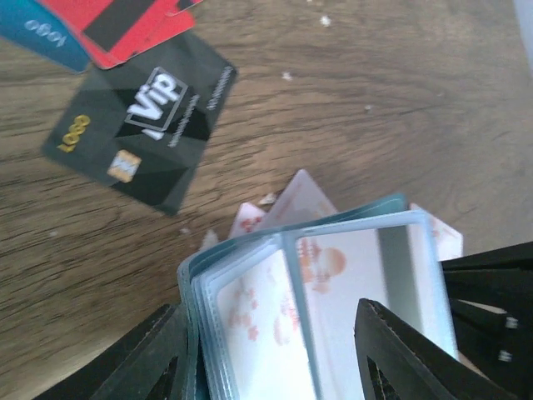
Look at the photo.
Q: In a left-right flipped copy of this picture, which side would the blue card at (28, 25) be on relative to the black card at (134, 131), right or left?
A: right
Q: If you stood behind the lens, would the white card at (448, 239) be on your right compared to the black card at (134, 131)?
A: yes
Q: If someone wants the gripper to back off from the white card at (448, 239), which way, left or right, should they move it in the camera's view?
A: left
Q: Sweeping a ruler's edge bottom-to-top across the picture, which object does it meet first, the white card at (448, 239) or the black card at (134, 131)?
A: the white card
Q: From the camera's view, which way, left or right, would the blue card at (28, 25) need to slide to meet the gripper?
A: right
